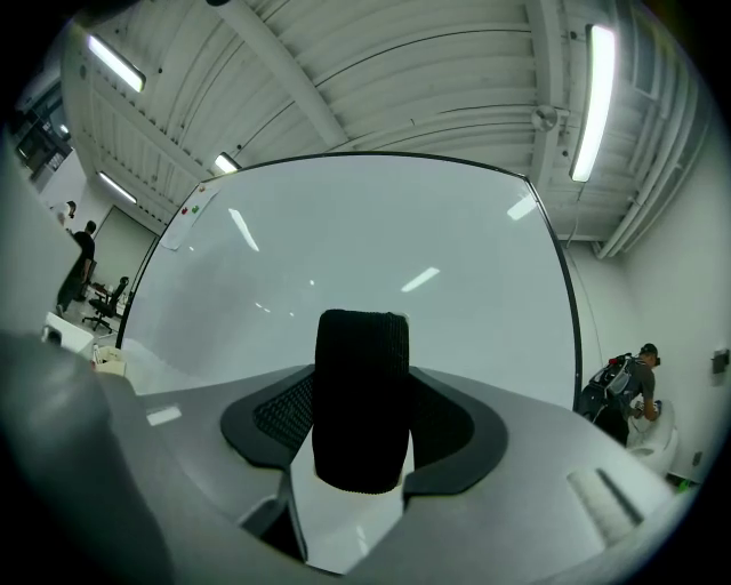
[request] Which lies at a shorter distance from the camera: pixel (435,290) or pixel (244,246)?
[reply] Pixel (435,290)
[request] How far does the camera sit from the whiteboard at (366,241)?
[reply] 0.254 m
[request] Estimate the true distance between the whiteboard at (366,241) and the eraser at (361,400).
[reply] 0.218 m
